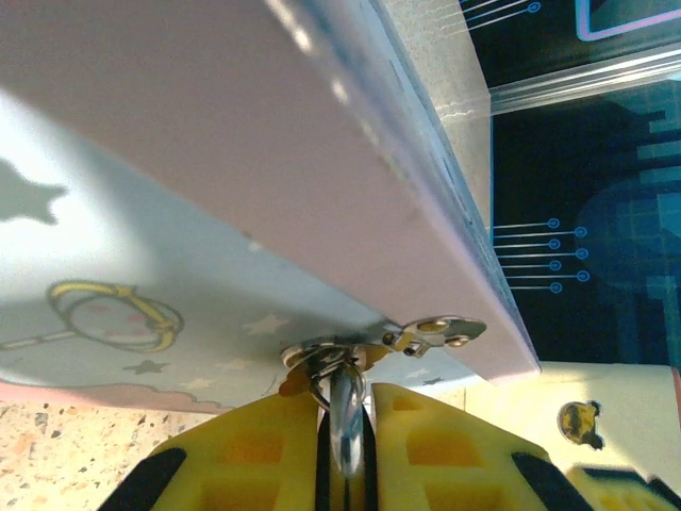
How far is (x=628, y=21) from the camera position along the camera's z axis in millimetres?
615

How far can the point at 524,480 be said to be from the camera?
0.056 metres

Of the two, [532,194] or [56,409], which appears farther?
[532,194]

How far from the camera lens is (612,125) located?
2.243ft

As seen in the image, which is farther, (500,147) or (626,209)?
(500,147)

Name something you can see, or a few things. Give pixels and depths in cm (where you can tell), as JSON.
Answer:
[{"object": "padlock", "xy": [343, 421], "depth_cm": 6.5}, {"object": "lilac cartoon-printed tin", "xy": [213, 160]}]

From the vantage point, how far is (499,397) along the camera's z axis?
0.459 meters

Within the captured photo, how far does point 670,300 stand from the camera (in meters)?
0.576

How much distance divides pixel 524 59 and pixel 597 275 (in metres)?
0.383

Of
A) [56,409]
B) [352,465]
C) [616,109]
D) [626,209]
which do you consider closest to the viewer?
[352,465]

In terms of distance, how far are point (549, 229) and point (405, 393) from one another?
0.694m

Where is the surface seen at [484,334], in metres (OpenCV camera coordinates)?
(0.028, 0.015, 0.080)

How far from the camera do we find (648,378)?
0.401 meters

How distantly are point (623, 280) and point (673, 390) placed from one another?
0.875ft

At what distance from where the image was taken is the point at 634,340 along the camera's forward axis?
0.584 meters

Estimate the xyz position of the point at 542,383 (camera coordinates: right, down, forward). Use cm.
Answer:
(21.7, 13.8, 44.1)

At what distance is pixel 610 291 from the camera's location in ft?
2.025

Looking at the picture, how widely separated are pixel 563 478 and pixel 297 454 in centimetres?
3.8
